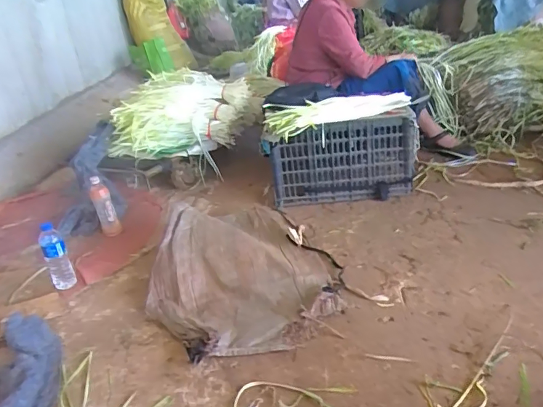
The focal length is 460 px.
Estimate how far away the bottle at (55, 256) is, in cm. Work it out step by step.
Endpoints: (44, 222), (67, 289)
Actual size ≈ 20.8 cm
Size in pixels = √((67 − 44)² + (289 − 222)²) = 71 px
Distance from the camera = focal length × actual size / size in pixels = 460 × 20.8 / 71 = 134.8 cm
